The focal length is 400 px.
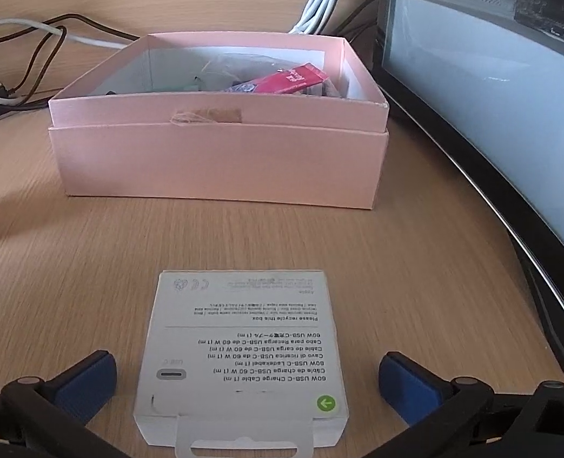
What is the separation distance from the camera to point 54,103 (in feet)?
0.654

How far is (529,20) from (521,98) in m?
0.047

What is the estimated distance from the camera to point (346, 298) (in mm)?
183

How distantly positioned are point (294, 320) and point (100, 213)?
148mm

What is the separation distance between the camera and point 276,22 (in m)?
0.418

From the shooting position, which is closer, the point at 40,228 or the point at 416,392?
the point at 416,392

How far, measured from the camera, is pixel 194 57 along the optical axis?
0.359 meters

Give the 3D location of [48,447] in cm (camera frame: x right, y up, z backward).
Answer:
(-4.2, -4.0, -5.7)

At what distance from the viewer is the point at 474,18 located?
22.1 centimetres

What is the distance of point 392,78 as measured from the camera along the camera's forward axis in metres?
0.354

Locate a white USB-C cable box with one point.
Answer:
[241, 345]

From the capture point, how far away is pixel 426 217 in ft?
0.786

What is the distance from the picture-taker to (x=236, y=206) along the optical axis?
236mm

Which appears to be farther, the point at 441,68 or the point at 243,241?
the point at 441,68

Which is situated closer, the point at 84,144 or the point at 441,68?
the point at 84,144

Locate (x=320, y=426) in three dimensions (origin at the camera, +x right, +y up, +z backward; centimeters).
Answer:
(1.2, -5.7, -10.7)

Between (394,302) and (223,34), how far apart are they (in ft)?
0.967

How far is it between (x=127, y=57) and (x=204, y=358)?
0.286 metres

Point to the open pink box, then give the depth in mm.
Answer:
(219, 161), 223 mm
